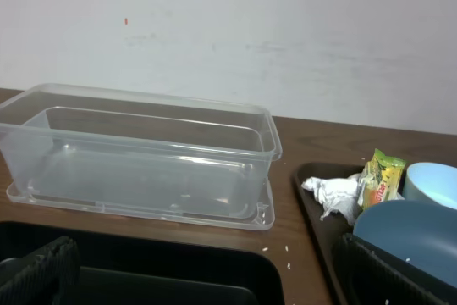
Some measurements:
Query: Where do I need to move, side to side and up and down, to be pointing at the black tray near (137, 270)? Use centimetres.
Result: 6.3 centimeters to the left, 14.3 centimeters down
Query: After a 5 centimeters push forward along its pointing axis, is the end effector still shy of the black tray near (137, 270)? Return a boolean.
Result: true
